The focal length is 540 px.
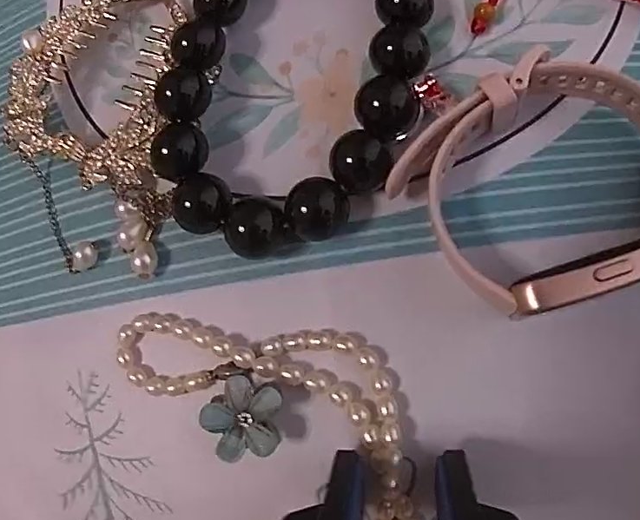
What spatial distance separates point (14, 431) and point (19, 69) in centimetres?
11.8

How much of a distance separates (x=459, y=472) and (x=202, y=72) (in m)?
0.121

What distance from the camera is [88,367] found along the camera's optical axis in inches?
5.80

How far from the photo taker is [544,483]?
4.61 inches

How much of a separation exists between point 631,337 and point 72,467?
16.7 centimetres

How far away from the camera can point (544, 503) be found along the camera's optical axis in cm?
11.6

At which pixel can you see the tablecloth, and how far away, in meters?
(589, 435), 0.116 meters

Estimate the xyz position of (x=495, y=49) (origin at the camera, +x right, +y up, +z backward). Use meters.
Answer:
(0.046, 0.059, -0.132)

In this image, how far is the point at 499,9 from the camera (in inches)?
5.25

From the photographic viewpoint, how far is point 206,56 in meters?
0.137

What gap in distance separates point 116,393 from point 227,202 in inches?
2.54

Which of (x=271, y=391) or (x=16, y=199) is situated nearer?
(x=271, y=391)

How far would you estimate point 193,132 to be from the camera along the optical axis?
0.133m

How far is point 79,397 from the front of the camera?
0.147 metres

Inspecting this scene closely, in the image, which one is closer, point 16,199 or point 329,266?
point 329,266

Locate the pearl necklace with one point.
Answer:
(326, 373)

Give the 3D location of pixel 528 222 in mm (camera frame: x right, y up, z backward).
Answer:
(51, 10, -126)

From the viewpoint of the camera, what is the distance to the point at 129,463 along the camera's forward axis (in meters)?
0.142
